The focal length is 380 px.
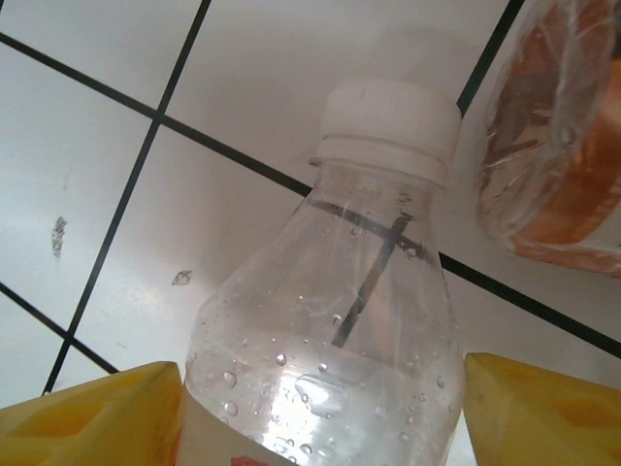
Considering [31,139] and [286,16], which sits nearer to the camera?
[286,16]

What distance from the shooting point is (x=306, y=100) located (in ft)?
0.42

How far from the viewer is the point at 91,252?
0.16 meters

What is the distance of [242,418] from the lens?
0.08 meters

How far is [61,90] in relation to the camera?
16.0cm

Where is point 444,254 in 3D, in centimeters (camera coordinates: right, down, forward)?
(4.1, 0.5, 11.8)

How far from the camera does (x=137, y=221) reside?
0.492 feet

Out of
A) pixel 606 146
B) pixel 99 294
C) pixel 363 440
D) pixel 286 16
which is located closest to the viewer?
pixel 606 146

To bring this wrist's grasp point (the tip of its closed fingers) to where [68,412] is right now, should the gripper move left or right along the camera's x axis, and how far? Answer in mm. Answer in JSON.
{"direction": "left", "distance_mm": 47}

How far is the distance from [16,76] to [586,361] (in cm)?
24.0

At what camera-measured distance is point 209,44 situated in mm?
140

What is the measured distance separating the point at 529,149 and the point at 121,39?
0.505ft

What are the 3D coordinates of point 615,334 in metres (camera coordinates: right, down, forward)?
(0.085, 0.027, 0.106)

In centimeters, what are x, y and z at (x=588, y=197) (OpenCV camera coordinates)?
(4.1, -0.6, 5.6)

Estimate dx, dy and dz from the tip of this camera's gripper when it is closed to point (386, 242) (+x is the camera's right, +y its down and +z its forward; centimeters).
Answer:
(2.1, -3.3, 2.4)

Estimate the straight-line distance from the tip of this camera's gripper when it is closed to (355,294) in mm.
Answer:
25

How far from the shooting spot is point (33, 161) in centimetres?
16.5

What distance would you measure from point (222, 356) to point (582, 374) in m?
0.10

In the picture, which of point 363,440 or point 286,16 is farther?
point 286,16

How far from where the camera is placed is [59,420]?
0.07 meters

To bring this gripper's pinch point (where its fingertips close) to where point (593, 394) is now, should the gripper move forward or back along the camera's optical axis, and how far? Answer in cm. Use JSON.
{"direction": "back", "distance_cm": 2.4}

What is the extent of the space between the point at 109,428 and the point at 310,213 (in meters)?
0.08

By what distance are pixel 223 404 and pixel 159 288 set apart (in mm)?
81

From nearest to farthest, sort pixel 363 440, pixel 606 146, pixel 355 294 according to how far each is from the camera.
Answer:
pixel 606 146, pixel 363 440, pixel 355 294

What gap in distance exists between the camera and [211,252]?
14.1cm

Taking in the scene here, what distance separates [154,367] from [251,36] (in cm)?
11.3

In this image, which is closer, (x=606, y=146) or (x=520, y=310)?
(x=606, y=146)
